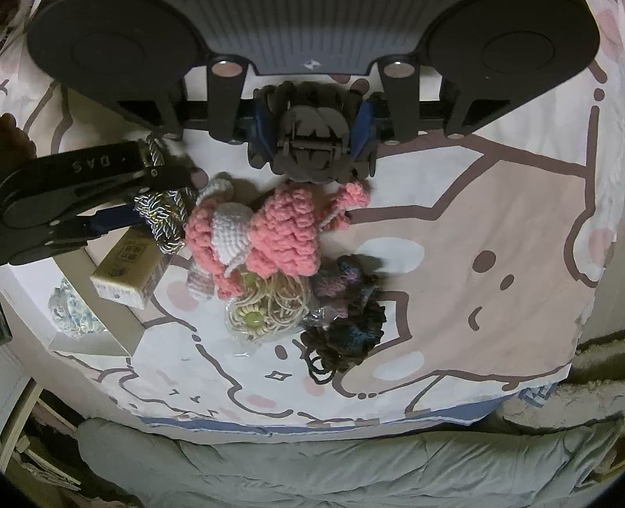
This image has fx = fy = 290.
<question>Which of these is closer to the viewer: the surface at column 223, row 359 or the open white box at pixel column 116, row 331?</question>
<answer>the open white box at pixel column 116, row 331</answer>
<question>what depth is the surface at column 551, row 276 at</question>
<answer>22.9 cm</answer>
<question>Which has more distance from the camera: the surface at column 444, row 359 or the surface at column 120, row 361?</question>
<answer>the surface at column 120, row 361</answer>
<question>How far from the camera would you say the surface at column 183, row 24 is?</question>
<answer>4.3 cm</answer>
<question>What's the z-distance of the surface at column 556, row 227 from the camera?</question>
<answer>20.5 cm</answer>
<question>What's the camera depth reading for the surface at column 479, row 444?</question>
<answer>35.7 cm</answer>
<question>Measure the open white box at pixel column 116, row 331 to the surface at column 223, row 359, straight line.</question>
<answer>14.5 cm</answer>
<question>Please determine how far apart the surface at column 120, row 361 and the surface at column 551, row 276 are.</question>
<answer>65.5 cm</answer>
